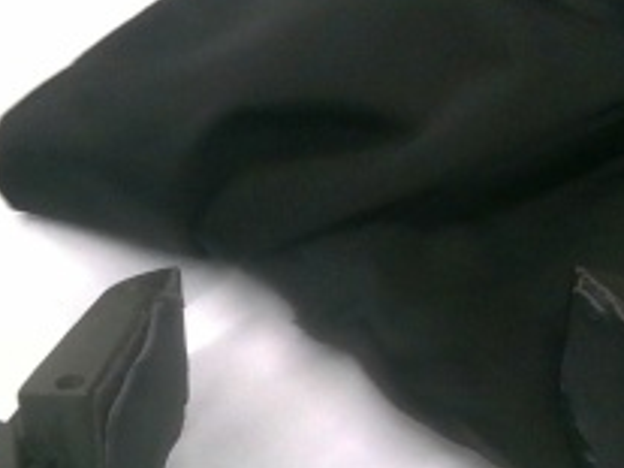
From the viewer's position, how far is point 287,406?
0.388 ft

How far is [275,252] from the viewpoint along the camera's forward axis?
11.7cm

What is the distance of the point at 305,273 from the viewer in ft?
0.379

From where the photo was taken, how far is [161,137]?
0.114m

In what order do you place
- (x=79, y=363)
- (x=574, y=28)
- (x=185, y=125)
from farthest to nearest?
(x=574, y=28) > (x=185, y=125) > (x=79, y=363)

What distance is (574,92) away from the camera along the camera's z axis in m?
0.125

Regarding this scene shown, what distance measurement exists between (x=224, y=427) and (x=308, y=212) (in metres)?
0.044

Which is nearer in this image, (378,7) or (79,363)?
(79,363)

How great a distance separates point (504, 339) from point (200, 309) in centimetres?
5.6

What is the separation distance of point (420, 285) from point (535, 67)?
0.049 meters

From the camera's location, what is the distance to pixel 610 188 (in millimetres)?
133

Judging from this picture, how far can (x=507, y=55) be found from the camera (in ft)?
0.420

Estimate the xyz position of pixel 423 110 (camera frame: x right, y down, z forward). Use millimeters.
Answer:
(21, -23, 123)

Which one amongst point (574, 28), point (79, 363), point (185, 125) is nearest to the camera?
point (79, 363)

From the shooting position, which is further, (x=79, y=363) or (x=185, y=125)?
(x=185, y=125)

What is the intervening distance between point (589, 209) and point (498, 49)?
0.036 m

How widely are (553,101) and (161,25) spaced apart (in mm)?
82

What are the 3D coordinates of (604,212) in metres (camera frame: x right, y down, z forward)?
(0.058, -0.004, 0.129)

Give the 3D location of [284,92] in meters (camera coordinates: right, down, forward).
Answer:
(-0.005, -0.025, 0.116)

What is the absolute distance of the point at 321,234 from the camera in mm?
116

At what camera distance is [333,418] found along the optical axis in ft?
0.383

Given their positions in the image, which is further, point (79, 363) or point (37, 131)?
point (37, 131)

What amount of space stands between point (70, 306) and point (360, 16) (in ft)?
0.253
